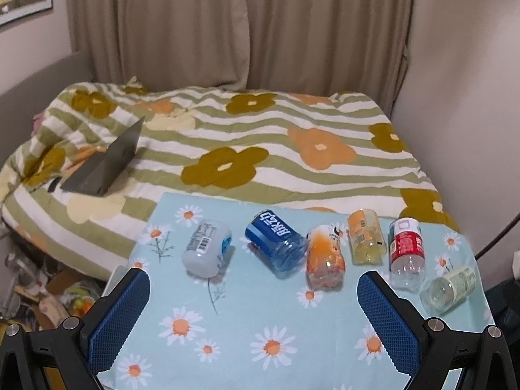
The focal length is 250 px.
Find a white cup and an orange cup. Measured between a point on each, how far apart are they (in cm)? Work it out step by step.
White cup: pixel (206, 247), depth ≈ 34.7 cm
Orange cup: pixel (325, 257), depth ≈ 34.3 cm
Offset across the image ≈ 17.3 cm
Depth offset = 34.7 − 34.3 = 0.4 cm
Total distance = √(offset across the image² + depth offset²) = √(17.3² + 0.4²) = 17.3 cm
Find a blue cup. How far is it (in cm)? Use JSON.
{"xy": [275, 239], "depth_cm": 36.5}
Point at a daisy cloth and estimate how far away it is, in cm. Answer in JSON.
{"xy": [256, 315], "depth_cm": 33.4}
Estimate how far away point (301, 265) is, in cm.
39.8
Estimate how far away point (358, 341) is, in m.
0.300
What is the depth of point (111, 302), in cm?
7.8
